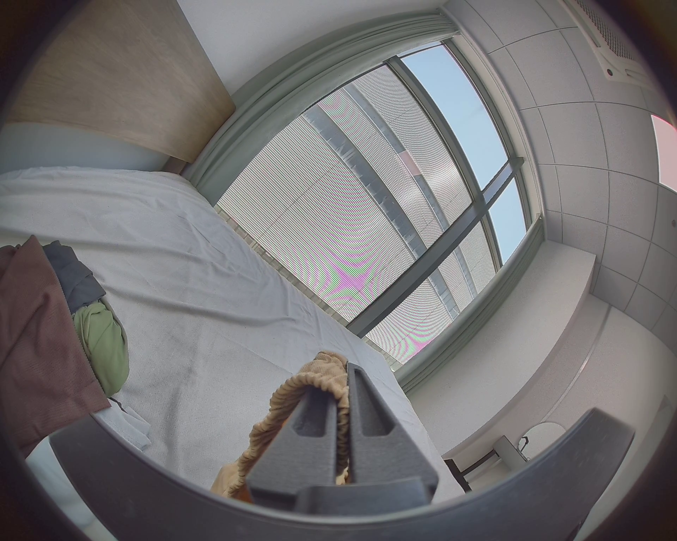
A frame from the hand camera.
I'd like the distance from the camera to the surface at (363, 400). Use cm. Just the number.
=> 6.1
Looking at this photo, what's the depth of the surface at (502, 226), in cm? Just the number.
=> 152.6
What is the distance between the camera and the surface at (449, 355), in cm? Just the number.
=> 159.7
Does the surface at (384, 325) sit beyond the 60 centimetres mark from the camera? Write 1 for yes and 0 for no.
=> 1
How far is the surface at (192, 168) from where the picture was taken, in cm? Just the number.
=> 73.6
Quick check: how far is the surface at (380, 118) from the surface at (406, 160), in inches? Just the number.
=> 13.9
